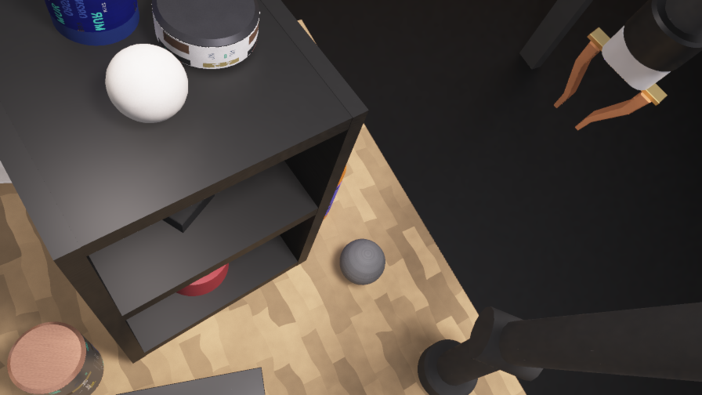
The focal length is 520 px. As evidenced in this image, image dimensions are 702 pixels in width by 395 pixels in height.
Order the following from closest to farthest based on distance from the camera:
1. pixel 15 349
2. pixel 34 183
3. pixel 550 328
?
pixel 34 183 → pixel 550 328 → pixel 15 349

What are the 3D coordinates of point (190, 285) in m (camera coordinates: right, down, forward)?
(-0.202, 0.111, 0.659)

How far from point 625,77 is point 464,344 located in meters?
0.354

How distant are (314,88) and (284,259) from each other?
35.5cm

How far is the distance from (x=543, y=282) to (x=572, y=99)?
0.908m

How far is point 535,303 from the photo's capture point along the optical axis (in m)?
1.790

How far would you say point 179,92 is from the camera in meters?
0.377

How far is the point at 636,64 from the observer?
537 mm

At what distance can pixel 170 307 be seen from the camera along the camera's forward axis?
0.685m

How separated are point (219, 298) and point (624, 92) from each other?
7.530 ft

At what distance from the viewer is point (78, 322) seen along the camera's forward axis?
66.9cm

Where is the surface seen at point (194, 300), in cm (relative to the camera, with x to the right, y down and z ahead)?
(-20.8, 13.7, 69.6)

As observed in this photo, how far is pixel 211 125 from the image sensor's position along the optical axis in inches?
16.30

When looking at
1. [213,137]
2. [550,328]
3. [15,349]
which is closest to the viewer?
[213,137]

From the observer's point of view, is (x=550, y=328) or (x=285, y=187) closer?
(x=550, y=328)

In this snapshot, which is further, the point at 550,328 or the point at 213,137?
the point at 550,328

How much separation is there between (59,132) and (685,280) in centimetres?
220.5

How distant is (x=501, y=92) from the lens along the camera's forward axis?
2.216 metres

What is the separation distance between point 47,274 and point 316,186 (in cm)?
39.5

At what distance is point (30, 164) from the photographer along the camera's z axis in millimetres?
366

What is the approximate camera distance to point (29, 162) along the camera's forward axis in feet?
1.203

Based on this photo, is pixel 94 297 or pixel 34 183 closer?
pixel 34 183

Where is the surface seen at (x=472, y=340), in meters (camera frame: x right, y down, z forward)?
(0.138, 0.161, 0.590)
